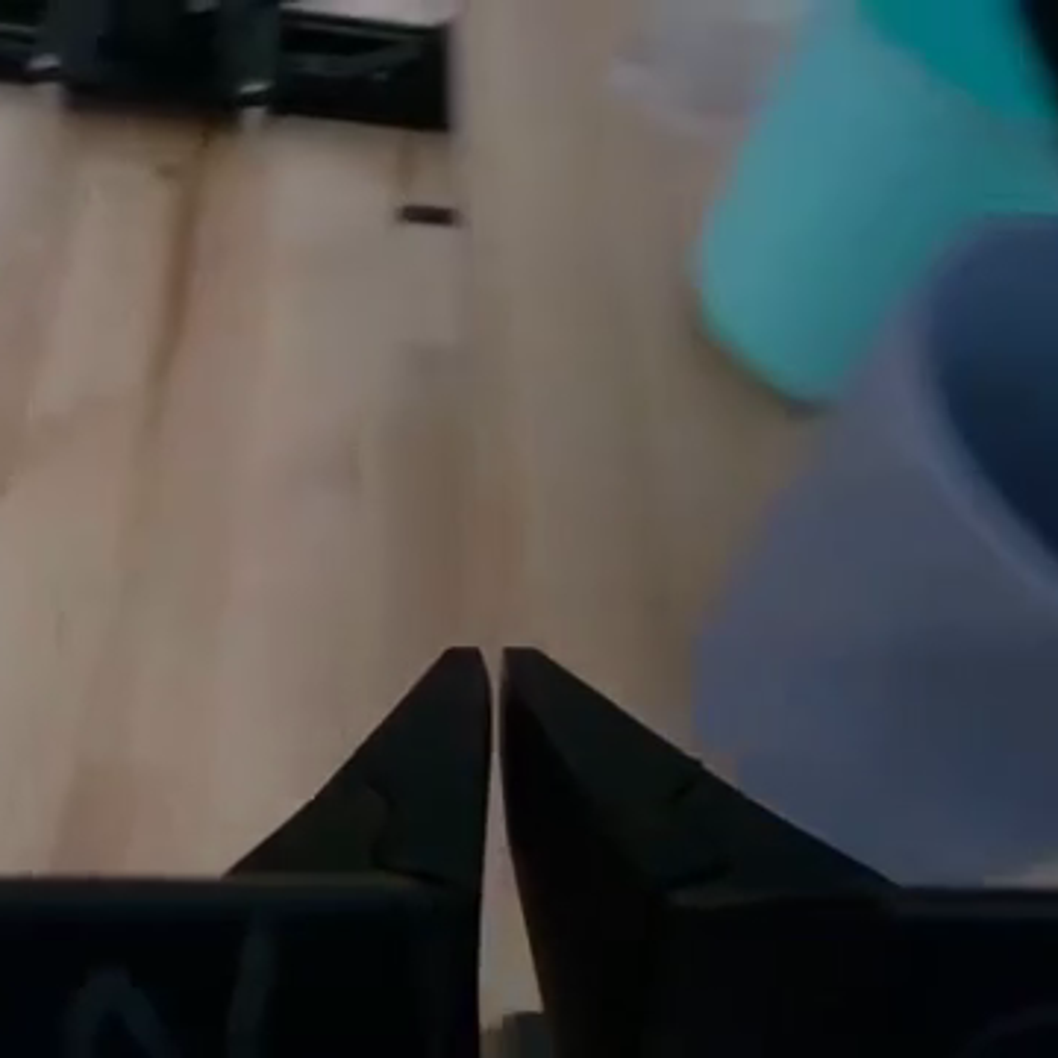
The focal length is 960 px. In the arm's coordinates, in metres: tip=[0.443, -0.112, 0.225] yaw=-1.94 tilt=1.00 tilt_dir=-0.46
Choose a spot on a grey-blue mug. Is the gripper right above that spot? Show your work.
Grey-blue mug: at (1027, 559)
Going straight down, the gripper lands at: (348, 1049)
Error right in the picture ~ 0.070 m
Error up in the picture ~ 0.022 m
Picture right, in the arm's axes = (cos(yaw), sin(yaw)) = (cos(-1.94), sin(-1.94)) = (-0.361, -0.933)
Picture up, in the arm's axes = (-sin(yaw), cos(yaw)) = (0.933, -0.361)
Move = error right * picture right + error up * picture up = 0.070 * (-0.361, -0.933) + 0.022 * (0.933, -0.361) = (-0.005, -0.073) m
New position = tip + move = (0.443, -0.112) + (-0.005, -0.073) = (0.438, -0.185) m
Length of the move = sqrt((-0.005)**2 + (-0.073)**2) = 0.073 m
Lined up (within 0.02 m)? 0.073 >= 0.02, so no
